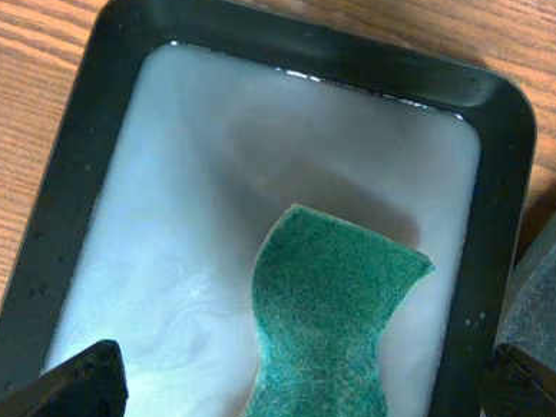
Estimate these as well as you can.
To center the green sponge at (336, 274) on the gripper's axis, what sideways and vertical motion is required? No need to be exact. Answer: Shift 0.01 metres to the right and 0.04 metres down.
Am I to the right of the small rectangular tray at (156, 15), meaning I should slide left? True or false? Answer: True
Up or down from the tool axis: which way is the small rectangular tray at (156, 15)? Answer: It's up in the gripper's frame.
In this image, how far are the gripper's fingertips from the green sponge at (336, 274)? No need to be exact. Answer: 0.09 metres, roughly.
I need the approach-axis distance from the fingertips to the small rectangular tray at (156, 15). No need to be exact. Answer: Approx. 0.15 metres.
